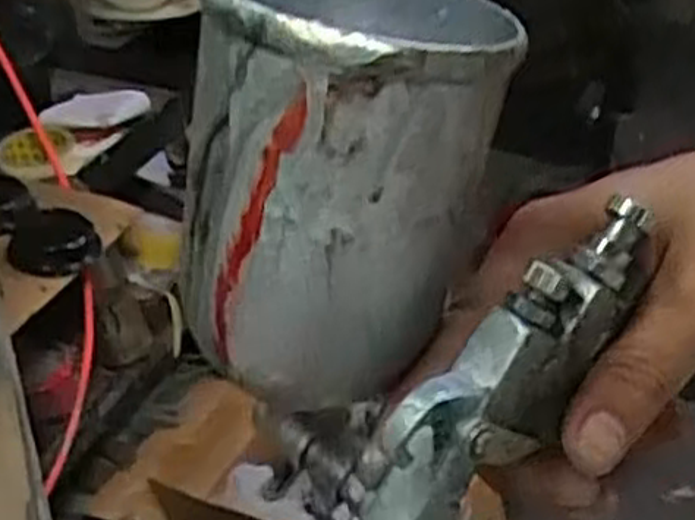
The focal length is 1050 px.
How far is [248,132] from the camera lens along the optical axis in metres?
0.25

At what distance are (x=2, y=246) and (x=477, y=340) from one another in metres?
0.91

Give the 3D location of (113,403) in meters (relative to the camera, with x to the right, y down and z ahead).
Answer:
(-0.307, 0.189, 1.389)

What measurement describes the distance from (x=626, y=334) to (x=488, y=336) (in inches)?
1.86

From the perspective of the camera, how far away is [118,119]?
1.37 m

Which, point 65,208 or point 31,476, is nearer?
point 31,476

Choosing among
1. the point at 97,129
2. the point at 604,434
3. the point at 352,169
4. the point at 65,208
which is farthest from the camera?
the point at 97,129

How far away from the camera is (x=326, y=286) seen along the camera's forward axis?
0.26 meters

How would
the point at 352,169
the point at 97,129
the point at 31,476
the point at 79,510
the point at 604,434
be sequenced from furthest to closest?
1. the point at 79,510
2. the point at 97,129
3. the point at 31,476
4. the point at 604,434
5. the point at 352,169

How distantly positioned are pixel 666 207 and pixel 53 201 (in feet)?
3.09

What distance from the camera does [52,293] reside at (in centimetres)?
107.6

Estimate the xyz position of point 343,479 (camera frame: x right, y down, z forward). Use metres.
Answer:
(-0.001, 0.063, 0.299)

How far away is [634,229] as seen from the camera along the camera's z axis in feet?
0.93

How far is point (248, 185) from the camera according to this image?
10.02 inches

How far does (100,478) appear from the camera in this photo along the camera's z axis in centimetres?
160.2

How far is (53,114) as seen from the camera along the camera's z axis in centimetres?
133.2

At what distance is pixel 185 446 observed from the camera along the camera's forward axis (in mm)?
1596

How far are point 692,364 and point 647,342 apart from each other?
1.5 centimetres

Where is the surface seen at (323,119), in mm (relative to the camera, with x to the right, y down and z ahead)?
(-5, -32, 238)

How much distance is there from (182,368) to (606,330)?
1.32m

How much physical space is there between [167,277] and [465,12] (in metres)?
1.24

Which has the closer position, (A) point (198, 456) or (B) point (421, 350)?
(B) point (421, 350)
